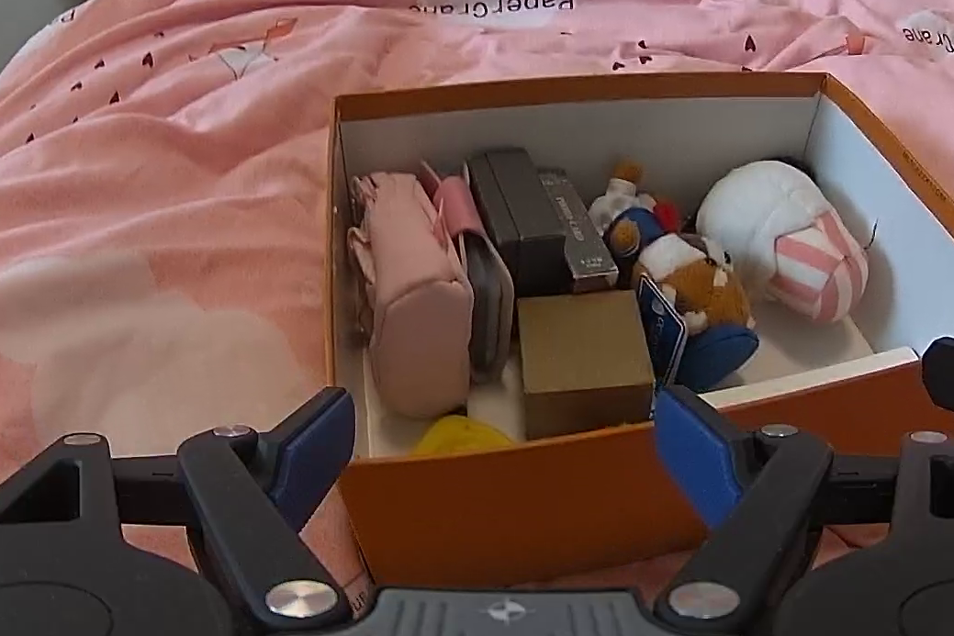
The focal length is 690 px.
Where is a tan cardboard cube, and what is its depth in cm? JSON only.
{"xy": [581, 358], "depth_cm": 26.5}
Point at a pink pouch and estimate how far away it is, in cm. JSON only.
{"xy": [415, 303], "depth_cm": 25.9}
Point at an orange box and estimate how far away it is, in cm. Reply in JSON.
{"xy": [594, 87], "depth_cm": 33.0}
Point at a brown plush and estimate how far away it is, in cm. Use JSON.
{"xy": [696, 285], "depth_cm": 29.0}
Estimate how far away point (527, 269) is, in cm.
29.1
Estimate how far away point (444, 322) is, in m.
0.27
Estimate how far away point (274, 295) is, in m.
0.30
